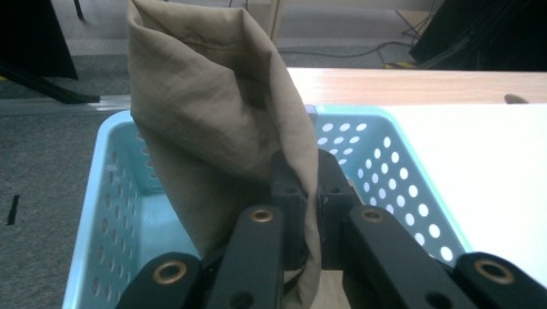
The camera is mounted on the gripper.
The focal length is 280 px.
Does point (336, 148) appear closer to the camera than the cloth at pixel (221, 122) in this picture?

Nope

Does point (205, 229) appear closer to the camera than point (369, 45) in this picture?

Yep

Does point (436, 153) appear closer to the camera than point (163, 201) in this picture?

Nope

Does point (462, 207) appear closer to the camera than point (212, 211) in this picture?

Nope

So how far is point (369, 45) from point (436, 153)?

64.6 in

